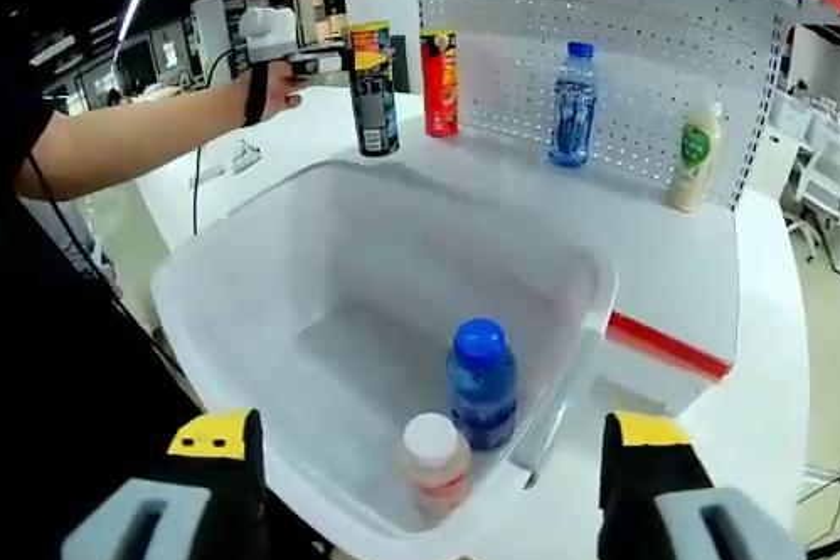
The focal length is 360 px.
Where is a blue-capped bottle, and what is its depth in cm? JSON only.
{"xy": [480, 385], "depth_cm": 26.9}
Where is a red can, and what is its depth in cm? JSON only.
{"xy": [440, 83], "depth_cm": 60.3}
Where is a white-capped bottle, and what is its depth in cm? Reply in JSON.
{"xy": [433, 459], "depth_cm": 22.1}
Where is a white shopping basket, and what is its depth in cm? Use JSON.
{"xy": [224, 283], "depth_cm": 39.4}
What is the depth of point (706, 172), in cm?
39.8
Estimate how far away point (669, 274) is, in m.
0.354
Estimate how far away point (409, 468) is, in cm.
23.8
